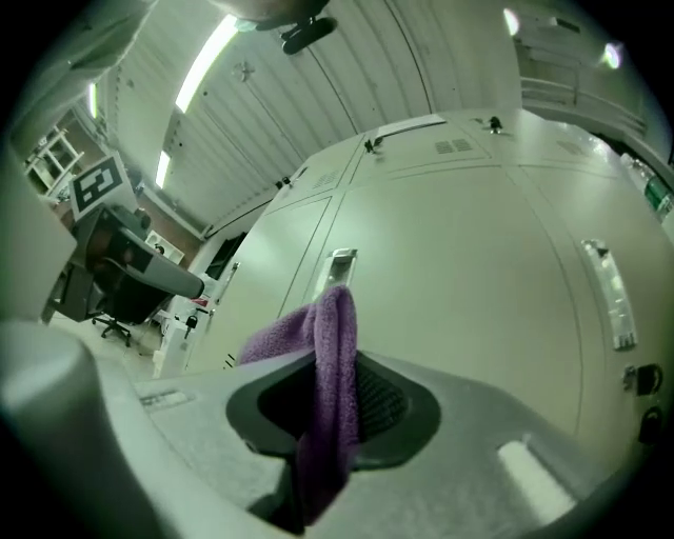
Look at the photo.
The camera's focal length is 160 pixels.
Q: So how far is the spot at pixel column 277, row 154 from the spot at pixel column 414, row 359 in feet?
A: They're about 7.8 ft apart.
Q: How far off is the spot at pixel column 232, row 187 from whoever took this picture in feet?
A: Its depth is about 7.8 ft.
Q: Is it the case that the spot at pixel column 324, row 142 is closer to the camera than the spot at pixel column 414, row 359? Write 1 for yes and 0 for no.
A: 0
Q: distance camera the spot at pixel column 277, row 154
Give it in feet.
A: Around 5.6 ft.
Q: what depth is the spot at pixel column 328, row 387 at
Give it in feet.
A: Maybe 0.3 ft.
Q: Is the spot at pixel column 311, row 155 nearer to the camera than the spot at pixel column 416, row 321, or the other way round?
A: The spot at pixel column 416, row 321 is nearer the lens.
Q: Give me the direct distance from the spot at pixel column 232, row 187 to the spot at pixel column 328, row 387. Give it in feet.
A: Approximately 11.0 ft.
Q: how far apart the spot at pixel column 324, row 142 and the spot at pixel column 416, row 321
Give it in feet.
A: About 6.6 ft, straight-line.
